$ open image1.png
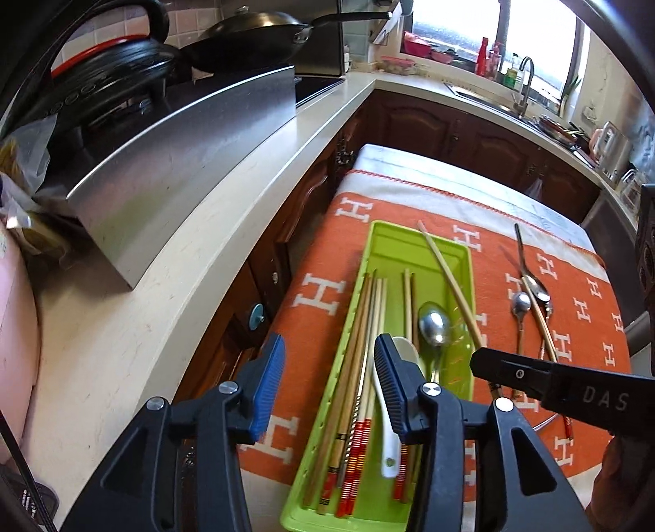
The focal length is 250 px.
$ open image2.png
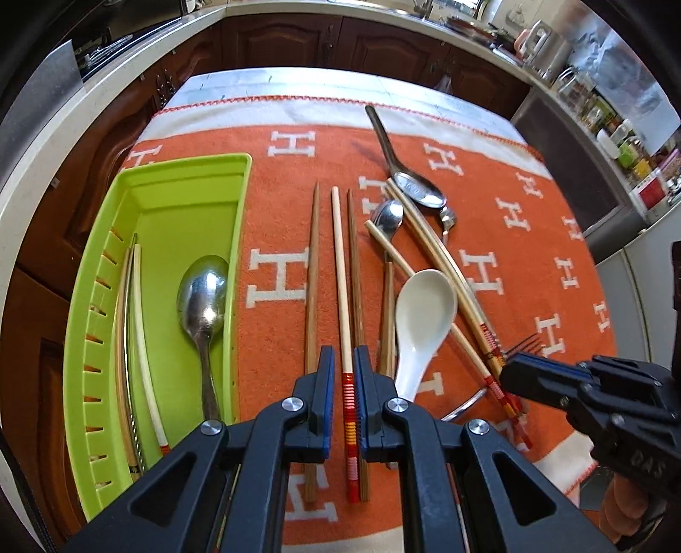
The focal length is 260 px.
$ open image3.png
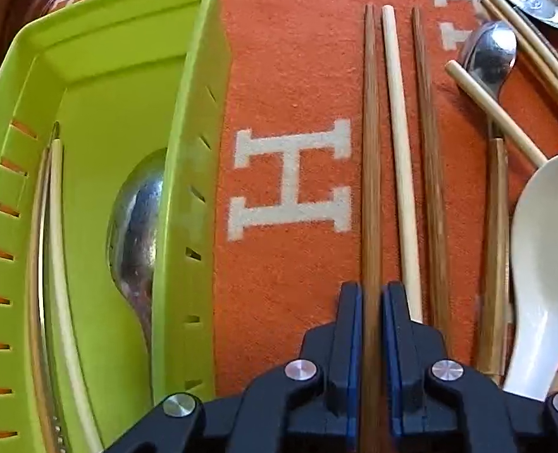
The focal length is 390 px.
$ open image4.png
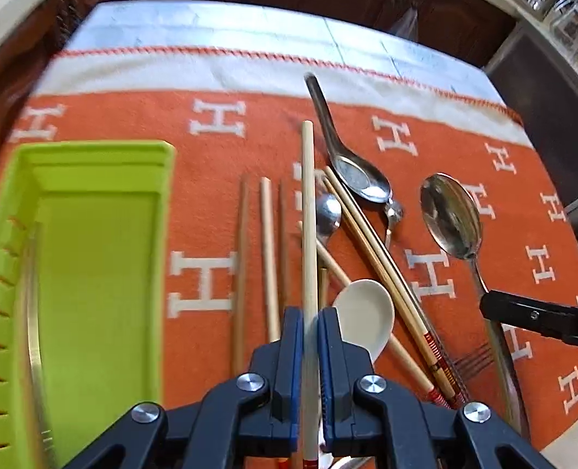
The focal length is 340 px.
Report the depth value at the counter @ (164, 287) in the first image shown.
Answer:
About 151 millimeters from the camera.
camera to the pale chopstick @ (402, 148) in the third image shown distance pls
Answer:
That's 133 millimeters.
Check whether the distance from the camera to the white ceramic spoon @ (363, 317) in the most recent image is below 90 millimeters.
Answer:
no
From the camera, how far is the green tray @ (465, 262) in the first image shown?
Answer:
The depth is 248 millimeters.
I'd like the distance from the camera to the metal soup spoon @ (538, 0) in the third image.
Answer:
The camera is 134 millimeters from the metal soup spoon @ (538, 0) in the third image.
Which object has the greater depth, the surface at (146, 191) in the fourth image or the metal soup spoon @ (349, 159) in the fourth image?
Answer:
The metal soup spoon @ (349, 159) in the fourth image lies farther out.
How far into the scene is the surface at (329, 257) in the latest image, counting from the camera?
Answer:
Approximately 225 millimeters.
